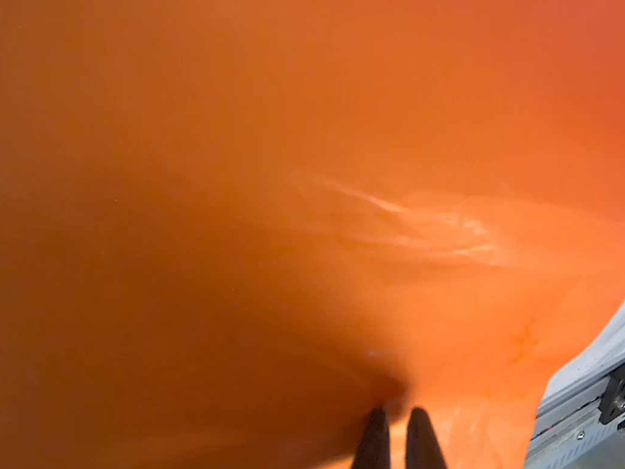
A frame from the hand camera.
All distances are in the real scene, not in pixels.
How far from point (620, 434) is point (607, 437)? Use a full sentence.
Point (620, 434) lies at a distance from point (607, 437) of about 3.1 centimetres.
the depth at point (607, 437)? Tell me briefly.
Point (607, 437) lies at roughly 42.1 centimetres from the camera.
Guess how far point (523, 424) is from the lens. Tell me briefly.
From the lens, point (523, 424) is about 11.9 centimetres away.
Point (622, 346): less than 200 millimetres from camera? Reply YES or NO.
NO
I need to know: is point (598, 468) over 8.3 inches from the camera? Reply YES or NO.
YES
